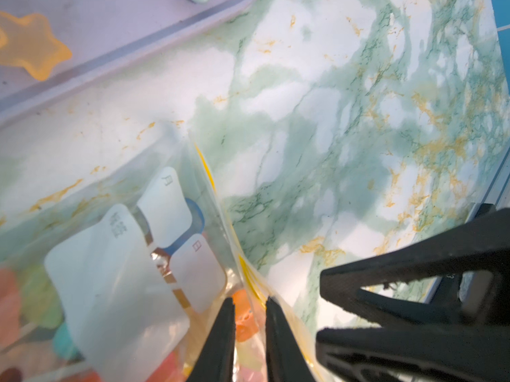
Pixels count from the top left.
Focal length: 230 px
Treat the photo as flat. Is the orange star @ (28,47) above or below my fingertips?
The orange star @ (28,47) appears above the fingertips in the photo.
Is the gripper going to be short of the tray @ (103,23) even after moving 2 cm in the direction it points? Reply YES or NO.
YES.
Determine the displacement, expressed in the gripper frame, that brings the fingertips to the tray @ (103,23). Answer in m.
Move 0.058 m left, 0.100 m up and 0.047 m forward.
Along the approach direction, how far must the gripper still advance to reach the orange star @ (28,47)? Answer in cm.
Something like 2.8 cm.
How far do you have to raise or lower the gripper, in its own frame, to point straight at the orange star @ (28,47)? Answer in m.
Go 0.091 m up.
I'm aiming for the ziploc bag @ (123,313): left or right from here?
Left, as far as I can tell.
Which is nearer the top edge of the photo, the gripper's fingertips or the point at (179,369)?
The gripper's fingertips are nearer the top of the photo than the point at (179,369).
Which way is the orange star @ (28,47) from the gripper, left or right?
From what I can see, left.
